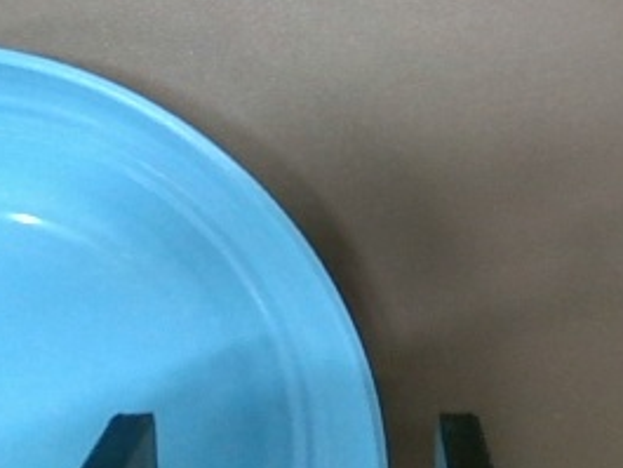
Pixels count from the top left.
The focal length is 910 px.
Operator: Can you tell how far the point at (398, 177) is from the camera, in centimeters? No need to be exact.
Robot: Around 22 centimeters.
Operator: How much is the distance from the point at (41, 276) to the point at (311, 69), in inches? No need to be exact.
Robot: Around 3 inches.
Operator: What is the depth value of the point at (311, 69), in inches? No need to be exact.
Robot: Around 8 inches.
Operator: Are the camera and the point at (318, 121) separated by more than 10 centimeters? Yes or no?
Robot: Yes.
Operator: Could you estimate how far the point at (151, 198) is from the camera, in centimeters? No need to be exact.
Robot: Around 21 centimeters.
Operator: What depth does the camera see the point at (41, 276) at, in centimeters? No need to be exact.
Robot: Around 22 centimeters.
